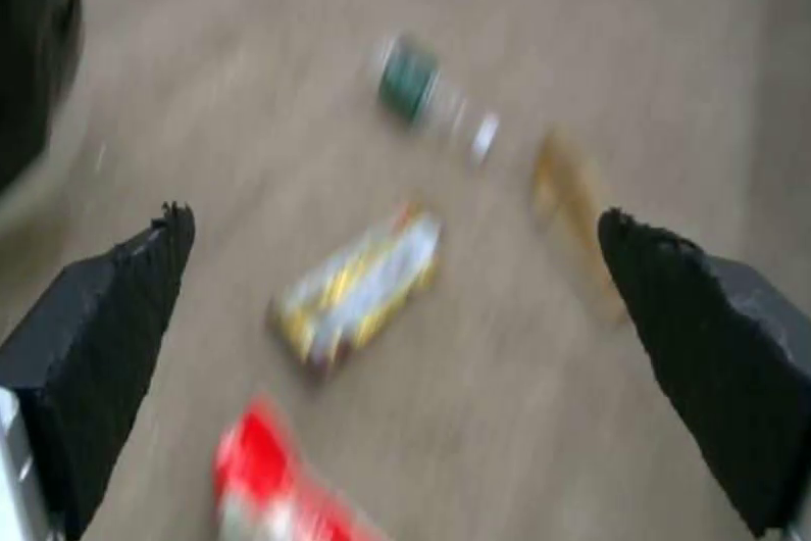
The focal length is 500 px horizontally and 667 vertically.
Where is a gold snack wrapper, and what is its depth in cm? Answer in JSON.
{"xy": [327, 315], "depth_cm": 43.3}
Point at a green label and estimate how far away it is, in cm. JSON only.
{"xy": [413, 65], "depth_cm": 61.0}
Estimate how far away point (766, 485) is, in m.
0.078
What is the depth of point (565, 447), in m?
0.419
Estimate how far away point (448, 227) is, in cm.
52.0
